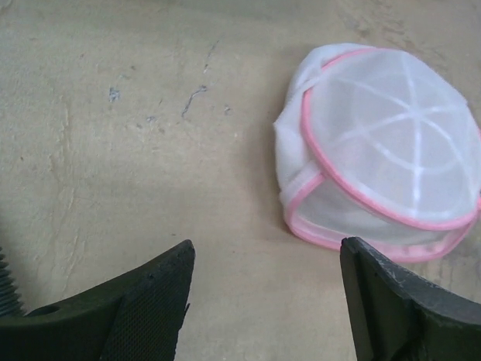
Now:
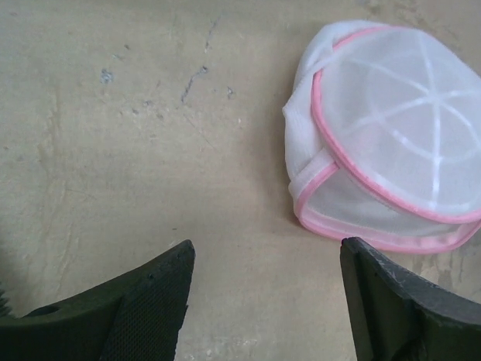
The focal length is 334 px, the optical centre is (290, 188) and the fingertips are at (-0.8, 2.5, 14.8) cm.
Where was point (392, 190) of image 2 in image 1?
[375, 199]
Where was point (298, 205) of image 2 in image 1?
[288, 213]
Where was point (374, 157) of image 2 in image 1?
[358, 168]
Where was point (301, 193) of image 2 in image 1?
[291, 201]
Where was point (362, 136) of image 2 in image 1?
[346, 149]
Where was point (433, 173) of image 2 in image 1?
[413, 182]
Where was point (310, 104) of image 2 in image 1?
[300, 120]
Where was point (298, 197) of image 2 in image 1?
[288, 205]
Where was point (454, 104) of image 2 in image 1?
[434, 119]
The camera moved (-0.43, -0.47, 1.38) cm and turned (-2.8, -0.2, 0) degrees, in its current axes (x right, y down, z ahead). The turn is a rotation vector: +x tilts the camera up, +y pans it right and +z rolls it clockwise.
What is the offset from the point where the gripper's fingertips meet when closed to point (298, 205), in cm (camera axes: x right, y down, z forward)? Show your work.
Match in image 1: (288, 213)
Lens distortion: small
Without the rotation = (288, 213) rotated by (2.8, 0.2, 0) degrees = (289, 197)
Parallax in x = 289 − 298 = -9 px, too small to triangulate
Estimated depth ≈ 19.9 cm
Right of the camera = (x − centre x) × depth ÷ focal length = (298 − 290) × 19.9 ÷ 334 = 0.5 cm
Down from the camera = (y − centre y) × depth ÷ focal length = (205 − 188) × 19.9 ÷ 334 = 1.0 cm
Offset = (right, down, depth) − fingertips = (0.5, 1.0, 19.9) − (-0.8, 2.5, 14.8) = (1.3, -1.5, 5.1) cm
Would the fingertips close on that exact spot? no
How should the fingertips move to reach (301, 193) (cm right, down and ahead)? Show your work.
Match in image 1: (291, 201)
Lens distortion: small
Without the rotation = (291, 201) rotated by (2.8, 0.2, 0) degrees = (292, 185)
Parallax in x = 292 − 301 = -9 px, too small to triangulate
Estimated depth ≈ 19.3 cm
Right of the camera = (x − centre x) × depth ÷ focal length = (301 − 290) × 19.3 ÷ 334 = 0.6 cm
Down from the camera = (y − centre y) × depth ÷ focal length = (193 − 188) × 19.3 ÷ 334 = 0.3 cm
Offset = (right, down, depth) − fingertips = (0.6, 0.3, 19.3) − (-0.8, 2.5, 14.8) = (1.4, -2.2, 4.5) cm
Would the fingertips close on that exact spot? no
